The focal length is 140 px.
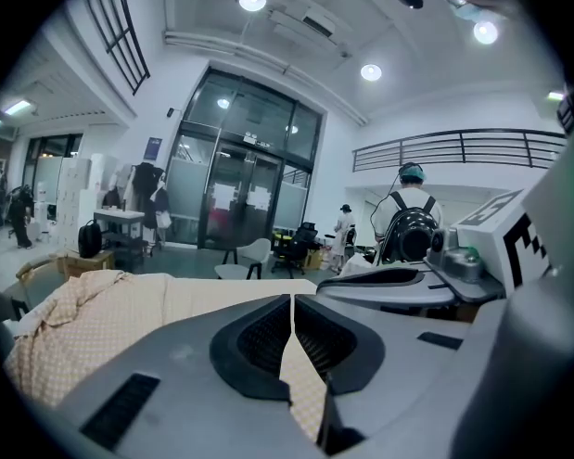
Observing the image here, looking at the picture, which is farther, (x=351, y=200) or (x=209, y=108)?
(x=351, y=200)

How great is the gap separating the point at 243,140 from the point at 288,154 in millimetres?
1196

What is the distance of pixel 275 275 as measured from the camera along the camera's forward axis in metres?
2.486

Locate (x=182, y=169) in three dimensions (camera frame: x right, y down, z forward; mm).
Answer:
(-2257, -1283, 2470)

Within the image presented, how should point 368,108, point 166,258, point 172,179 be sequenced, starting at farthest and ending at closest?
point 368,108 > point 172,179 > point 166,258

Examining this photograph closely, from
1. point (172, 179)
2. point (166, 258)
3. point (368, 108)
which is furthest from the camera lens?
point (368, 108)

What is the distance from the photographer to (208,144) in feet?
8.482

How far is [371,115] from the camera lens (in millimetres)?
3285

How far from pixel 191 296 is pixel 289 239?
261.9 cm

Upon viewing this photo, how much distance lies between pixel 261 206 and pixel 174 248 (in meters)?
2.199

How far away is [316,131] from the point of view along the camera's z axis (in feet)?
12.062

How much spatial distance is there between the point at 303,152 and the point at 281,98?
5.564ft

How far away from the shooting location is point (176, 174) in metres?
2.442

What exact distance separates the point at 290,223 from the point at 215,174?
7.406 ft

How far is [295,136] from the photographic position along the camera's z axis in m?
3.463

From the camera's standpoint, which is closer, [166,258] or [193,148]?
[166,258]

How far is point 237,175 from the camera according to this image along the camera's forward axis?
302.2 centimetres

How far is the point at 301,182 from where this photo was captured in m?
3.835

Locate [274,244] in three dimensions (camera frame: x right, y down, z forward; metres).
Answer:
(-0.331, 0.380, 3.547)

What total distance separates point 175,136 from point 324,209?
13.238 feet

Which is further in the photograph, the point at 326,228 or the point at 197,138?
the point at 326,228

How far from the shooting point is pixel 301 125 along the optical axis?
3.465m

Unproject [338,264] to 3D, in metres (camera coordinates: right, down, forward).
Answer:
(1.237, 0.848, 3.181)
